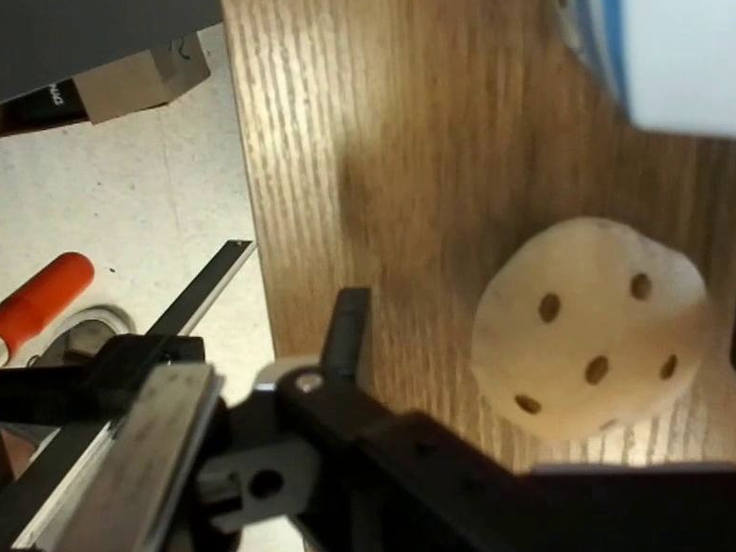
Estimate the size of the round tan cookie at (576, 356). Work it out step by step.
Physical size ≈ 5.5 cm
Edges: (537, 434), (639, 235)
Size in pixels = √((639 - 537)² + (434 - 235)²) = 224 px
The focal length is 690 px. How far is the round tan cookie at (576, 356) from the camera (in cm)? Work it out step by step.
Distance from the camera = focal length × physical size / size in pixels = 690 × 5.5 / 224 = 16.9 cm
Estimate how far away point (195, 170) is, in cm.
93.0
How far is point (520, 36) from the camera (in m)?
0.16
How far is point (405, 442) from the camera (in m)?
0.09
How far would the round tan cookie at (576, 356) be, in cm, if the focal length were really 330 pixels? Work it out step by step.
Distance from the camera = focal length × physical size / size in pixels = 330 × 5.5 / 224 = 8.1 cm
